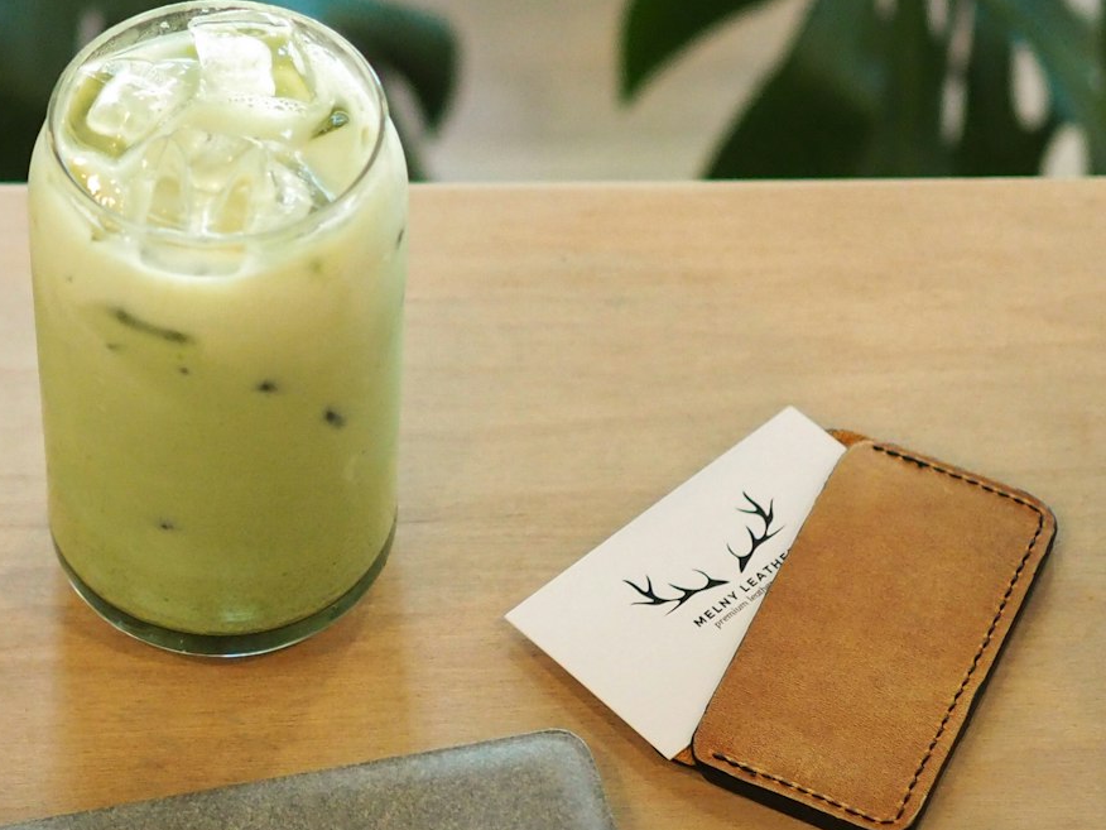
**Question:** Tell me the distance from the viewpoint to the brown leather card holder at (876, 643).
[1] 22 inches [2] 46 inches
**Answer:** 1

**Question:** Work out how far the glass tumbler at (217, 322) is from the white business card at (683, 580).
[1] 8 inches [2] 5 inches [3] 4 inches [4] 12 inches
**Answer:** 2

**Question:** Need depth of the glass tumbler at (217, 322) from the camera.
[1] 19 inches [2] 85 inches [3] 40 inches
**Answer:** 1

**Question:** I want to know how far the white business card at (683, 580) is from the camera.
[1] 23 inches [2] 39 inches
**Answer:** 1

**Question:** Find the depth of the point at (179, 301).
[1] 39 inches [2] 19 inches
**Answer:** 2

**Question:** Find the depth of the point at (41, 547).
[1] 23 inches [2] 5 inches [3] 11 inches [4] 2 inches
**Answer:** 1

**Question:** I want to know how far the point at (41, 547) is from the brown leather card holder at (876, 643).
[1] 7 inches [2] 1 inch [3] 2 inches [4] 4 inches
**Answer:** 1

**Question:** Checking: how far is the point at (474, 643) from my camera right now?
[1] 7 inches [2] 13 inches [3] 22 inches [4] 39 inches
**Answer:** 3

